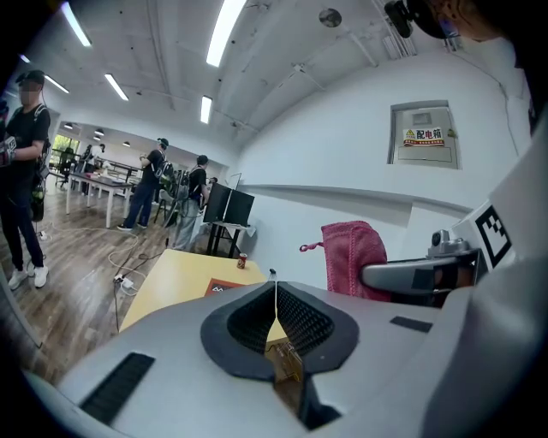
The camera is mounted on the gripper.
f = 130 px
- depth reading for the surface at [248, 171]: 3.09 m
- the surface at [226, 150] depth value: 4.37 m
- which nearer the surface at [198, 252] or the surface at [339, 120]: the surface at [339, 120]
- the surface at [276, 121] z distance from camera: 2.54 m
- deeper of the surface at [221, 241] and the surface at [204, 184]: the surface at [221, 241]
